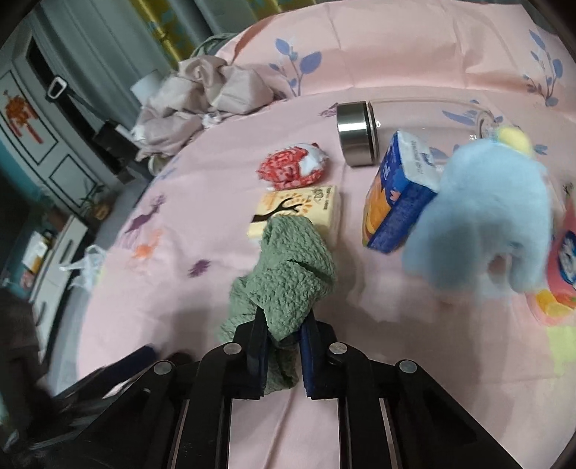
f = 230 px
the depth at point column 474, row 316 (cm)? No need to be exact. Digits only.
10
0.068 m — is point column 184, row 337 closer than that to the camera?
no
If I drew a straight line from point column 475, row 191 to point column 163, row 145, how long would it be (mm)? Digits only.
508
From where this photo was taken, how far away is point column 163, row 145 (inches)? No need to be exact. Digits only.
16
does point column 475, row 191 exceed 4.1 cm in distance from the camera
yes
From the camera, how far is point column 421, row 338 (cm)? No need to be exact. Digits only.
11
